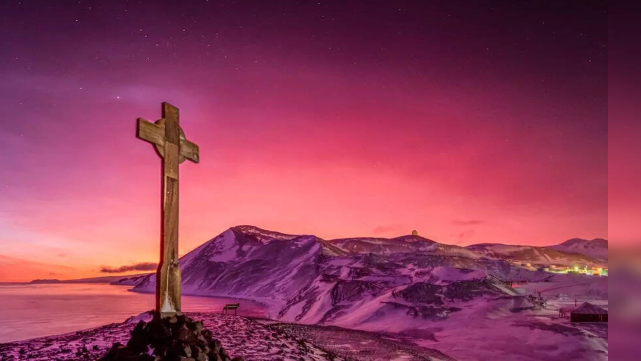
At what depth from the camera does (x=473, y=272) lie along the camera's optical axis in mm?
41074

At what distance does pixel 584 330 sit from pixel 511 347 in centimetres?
443

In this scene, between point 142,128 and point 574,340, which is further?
point 574,340

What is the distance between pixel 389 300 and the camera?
36.3m

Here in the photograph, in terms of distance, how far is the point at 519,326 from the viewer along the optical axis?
2930 centimetres

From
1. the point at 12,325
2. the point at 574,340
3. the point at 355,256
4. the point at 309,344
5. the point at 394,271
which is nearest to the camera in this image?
the point at 309,344

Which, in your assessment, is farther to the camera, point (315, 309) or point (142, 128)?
point (315, 309)

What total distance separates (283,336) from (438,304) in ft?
73.4

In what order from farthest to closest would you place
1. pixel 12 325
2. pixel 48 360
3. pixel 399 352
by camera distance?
pixel 12 325, pixel 399 352, pixel 48 360

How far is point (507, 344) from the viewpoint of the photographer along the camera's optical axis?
26.3m

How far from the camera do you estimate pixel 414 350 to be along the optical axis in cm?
2191

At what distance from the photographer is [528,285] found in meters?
78.3

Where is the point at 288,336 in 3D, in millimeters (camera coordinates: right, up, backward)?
(-929, -4552, -14792)

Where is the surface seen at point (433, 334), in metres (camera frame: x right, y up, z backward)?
(6.44, -8.81, -29.59)

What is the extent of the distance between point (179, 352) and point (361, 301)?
33.0 meters

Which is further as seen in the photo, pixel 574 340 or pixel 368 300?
pixel 368 300

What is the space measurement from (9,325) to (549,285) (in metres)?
70.7

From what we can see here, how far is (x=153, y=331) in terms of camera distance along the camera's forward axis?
8326 millimetres

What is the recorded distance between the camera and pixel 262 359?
1171 cm

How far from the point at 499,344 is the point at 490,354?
7.33ft

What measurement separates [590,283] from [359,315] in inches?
1961

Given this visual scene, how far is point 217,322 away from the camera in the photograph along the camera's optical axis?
50.9 feet

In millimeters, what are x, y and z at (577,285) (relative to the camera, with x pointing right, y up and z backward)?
(34835, -14278, -71147)
